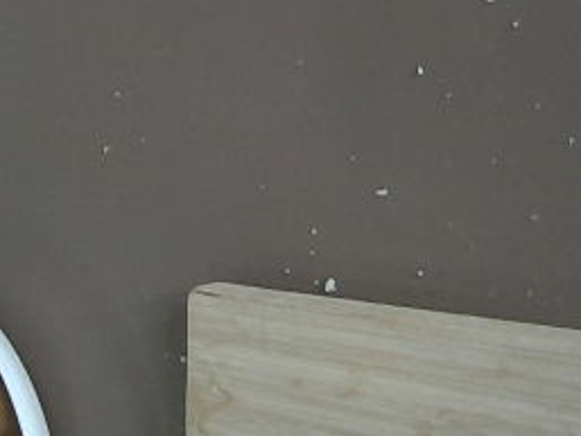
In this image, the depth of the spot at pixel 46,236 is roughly 42 cm.
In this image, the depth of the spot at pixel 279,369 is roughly 34 cm.
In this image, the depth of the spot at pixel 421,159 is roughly 32 cm.
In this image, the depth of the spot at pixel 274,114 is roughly 35 cm.
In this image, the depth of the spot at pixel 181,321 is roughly 38 cm.
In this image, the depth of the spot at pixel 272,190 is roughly 36 cm.
